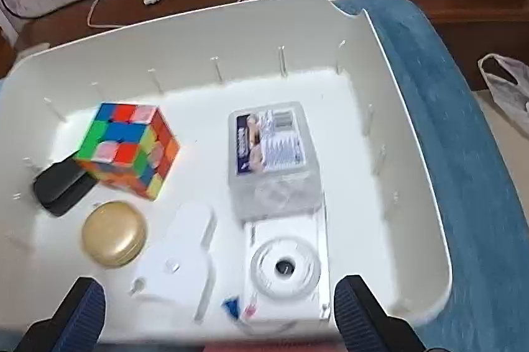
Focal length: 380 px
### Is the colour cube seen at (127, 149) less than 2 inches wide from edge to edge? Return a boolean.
false

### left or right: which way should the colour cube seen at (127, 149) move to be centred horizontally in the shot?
right

